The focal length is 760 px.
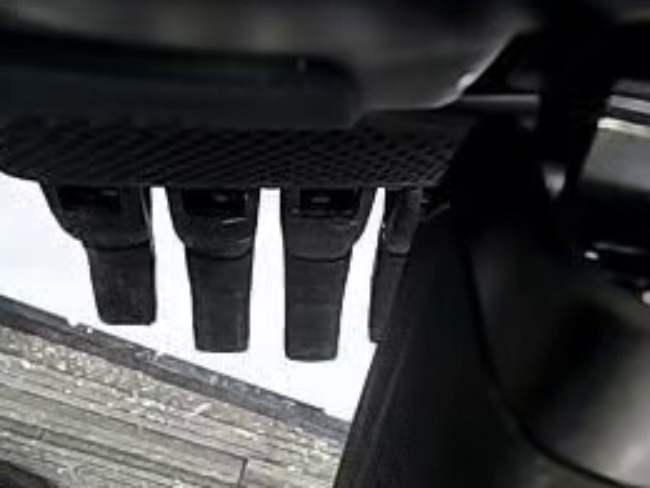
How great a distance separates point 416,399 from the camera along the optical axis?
0.062 m

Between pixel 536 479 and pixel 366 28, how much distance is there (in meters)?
0.034

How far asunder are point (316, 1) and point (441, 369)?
0.094 ft

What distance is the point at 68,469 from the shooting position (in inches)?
20.72

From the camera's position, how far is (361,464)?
2.76 inches

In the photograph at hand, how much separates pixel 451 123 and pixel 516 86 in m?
0.013

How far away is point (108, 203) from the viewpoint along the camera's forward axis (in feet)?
0.384

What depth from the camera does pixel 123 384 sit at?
1.798 feet

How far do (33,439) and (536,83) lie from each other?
1.740 ft

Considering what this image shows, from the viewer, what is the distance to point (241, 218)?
5.01 inches

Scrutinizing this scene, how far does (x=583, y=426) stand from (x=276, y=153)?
45 mm

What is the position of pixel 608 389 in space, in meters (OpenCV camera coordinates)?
(0.019, 0.010, 0.051)

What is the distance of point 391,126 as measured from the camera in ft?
0.261

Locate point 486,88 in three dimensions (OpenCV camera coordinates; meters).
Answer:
(0.014, -0.013, 0.066)

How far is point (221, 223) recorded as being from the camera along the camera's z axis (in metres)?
0.126

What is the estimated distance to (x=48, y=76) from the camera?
0.058 meters

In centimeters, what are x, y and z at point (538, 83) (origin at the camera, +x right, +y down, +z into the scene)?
(1.7, -1.3, 6.4)
